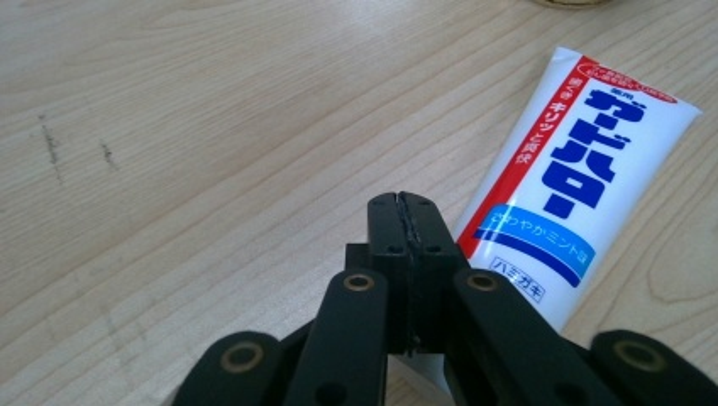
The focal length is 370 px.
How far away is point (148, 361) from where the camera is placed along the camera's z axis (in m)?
0.127

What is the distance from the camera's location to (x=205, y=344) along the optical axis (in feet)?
0.421

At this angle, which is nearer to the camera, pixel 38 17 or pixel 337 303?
pixel 337 303

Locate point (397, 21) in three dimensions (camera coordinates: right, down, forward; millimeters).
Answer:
(19, -92, 184)

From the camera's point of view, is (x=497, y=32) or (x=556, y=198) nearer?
(x=556, y=198)

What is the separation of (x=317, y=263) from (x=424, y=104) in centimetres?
8.4

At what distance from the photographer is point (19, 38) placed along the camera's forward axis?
0.189 meters

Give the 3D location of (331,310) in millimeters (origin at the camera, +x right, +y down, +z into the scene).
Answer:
(-5, 18, 63)

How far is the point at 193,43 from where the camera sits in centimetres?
18.3

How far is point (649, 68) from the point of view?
16.7cm

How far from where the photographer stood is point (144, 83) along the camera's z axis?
17.4 centimetres

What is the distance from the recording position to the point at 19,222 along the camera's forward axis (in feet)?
0.489

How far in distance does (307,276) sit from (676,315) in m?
0.130

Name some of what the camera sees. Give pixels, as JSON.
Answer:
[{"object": "toothpaste tube", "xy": [563, 195]}]

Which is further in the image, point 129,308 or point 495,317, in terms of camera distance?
point 129,308

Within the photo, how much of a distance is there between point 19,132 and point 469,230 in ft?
0.663

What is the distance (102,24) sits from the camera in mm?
191

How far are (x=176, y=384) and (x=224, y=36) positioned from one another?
0.158 metres
